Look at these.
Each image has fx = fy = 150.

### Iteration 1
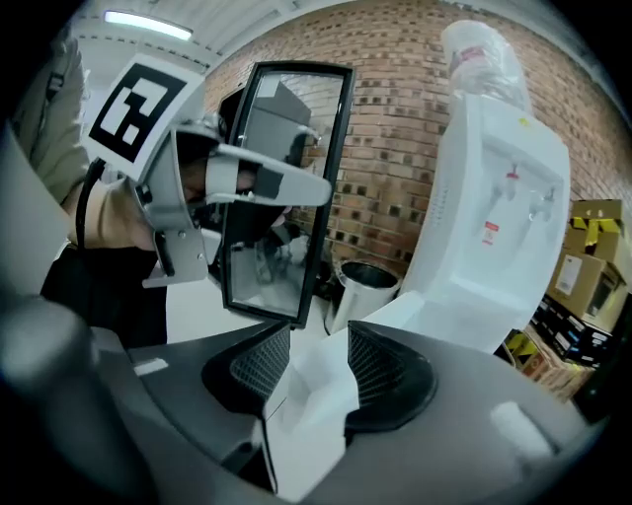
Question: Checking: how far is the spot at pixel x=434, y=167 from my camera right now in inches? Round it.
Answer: around 19 inches

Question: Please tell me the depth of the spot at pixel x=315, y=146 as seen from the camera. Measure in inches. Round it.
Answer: around 17 inches

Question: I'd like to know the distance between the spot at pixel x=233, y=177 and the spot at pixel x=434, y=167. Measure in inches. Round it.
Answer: around 29 inches

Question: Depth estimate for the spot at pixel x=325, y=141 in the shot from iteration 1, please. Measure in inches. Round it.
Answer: around 16 inches


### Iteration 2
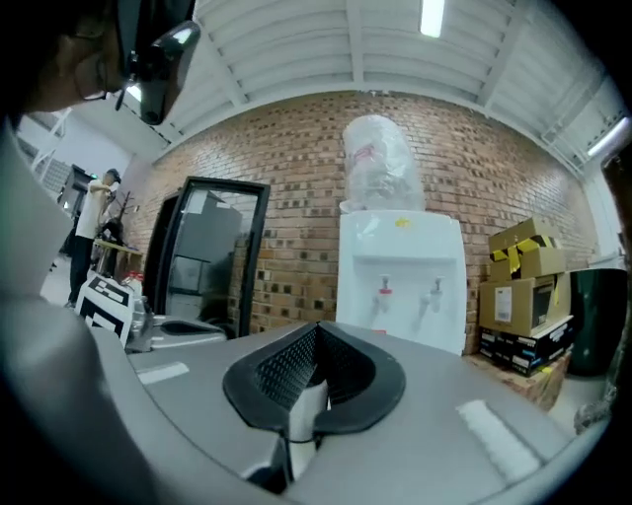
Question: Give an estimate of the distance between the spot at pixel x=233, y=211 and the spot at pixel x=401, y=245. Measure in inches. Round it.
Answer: around 23 inches

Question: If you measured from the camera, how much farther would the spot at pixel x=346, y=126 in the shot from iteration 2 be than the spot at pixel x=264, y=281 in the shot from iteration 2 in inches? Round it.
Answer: around 5 inches

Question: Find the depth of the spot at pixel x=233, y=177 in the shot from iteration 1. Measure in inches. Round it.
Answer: around 3 inches

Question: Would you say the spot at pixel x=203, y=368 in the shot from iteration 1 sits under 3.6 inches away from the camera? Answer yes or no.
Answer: yes

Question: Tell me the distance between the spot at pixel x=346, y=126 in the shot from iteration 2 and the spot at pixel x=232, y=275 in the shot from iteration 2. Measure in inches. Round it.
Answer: around 48 inches

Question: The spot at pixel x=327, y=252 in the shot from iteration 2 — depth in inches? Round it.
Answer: around 29 inches

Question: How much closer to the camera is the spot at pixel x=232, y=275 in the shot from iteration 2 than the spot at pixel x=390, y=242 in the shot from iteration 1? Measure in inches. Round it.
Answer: 6 inches

